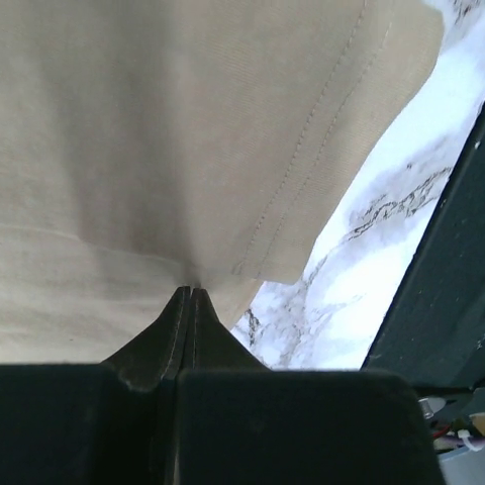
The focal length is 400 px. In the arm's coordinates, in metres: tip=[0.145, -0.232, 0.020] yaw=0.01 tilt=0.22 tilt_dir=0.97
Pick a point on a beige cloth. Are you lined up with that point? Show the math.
Beige cloth: pixel (93, 156)
Going straight down, the gripper lands at: (190, 281)
Error right in the image: about -0.026 m
Error up in the image: about 0.057 m
Image right, in the arm's axes = (cos(yaw), sin(yaw)) = (cos(0.01), sin(0.01)) = (1.000, 0.010)
Image up, in the arm's axes = (-sin(yaw), cos(yaw)) = (-0.010, 1.000)
Move = error right * image right + error up * image up = -0.026 * (1.000, 0.010) + 0.057 * (-0.010, 1.000) = (-0.027, 0.057) m
Goal = tip + move = (0.145, -0.232) + (-0.027, 0.057) = (0.118, -0.175) m
Length of the move = sqrt((-0.027)^2 + 0.057^2) = 0.063 m
Lined up (within 0.02 m)? 0.063 >= 0.02, so no
